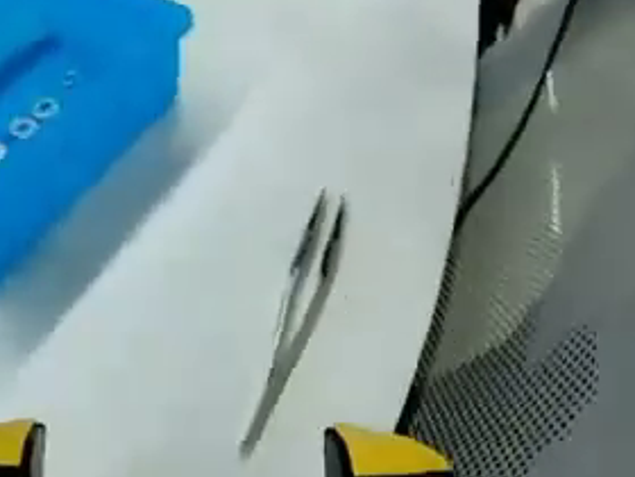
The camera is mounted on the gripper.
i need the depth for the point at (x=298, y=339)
Its depth is about 7.5 inches.
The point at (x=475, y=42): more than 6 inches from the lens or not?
yes
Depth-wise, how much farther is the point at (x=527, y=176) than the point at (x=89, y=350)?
4.4 inches farther.
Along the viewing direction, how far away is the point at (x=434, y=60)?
The depth is 12.8 inches.
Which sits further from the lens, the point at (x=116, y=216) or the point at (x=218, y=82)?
The point at (x=218, y=82) sits farther back.
